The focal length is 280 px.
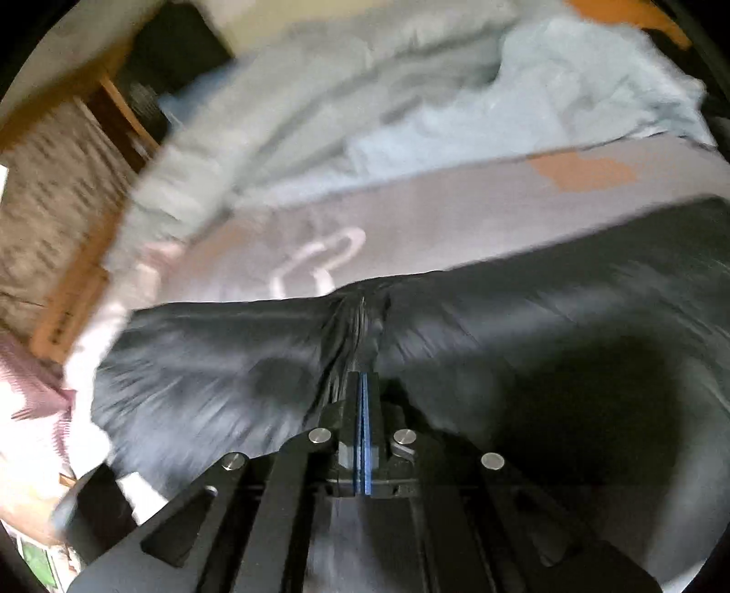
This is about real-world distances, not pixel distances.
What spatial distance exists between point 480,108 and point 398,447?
350mm

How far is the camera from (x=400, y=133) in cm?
31.2

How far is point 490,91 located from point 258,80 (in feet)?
1.53

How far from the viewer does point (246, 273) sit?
1.215 feet

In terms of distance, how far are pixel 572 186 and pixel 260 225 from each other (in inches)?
18.12

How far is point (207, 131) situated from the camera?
1.540ft

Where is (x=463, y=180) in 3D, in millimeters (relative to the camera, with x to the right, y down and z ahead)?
(111, -143, 277)

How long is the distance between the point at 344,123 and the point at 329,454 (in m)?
0.46

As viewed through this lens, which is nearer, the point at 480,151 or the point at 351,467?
the point at 351,467

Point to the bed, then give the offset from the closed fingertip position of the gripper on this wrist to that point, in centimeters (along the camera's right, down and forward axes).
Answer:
(456, 215), offset (8.7, -12.6, 12.0)

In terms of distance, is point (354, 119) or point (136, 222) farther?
point (136, 222)

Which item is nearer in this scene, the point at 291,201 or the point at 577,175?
the point at 577,175

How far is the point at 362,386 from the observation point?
0.11 metres

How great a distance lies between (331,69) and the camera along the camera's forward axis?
1.141ft

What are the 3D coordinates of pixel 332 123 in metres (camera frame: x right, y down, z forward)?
(-0.053, -0.305, 0.390)

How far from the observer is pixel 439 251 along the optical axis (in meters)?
0.23

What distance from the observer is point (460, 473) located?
0.218 ft

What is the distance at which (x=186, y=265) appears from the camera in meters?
0.54
